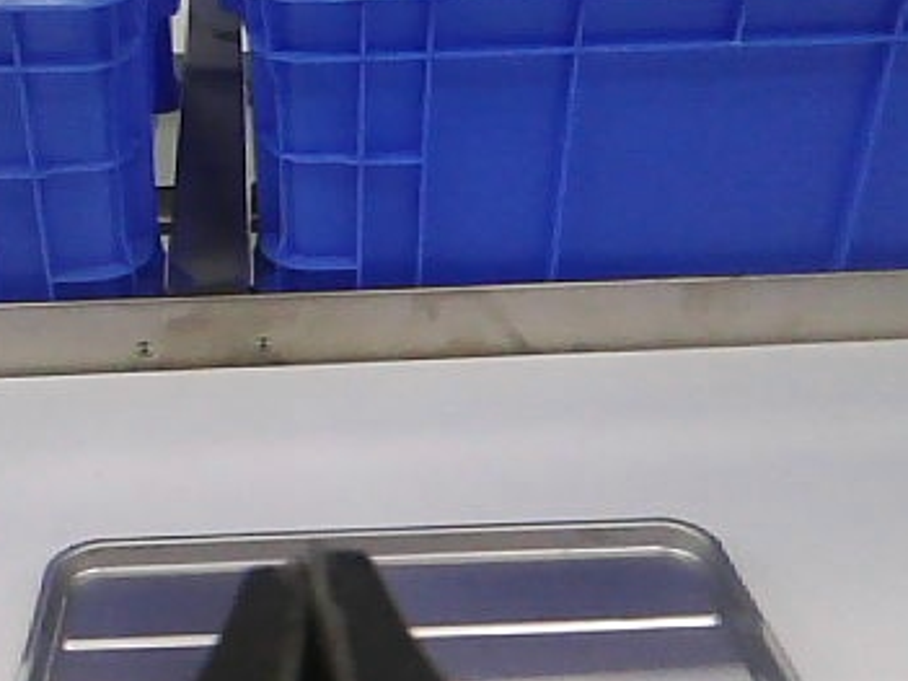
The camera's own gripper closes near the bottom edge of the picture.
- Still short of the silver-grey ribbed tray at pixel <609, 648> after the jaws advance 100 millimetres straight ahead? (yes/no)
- Yes.
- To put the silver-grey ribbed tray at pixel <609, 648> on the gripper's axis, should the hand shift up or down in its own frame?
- Down.
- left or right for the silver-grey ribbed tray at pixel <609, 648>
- Right.
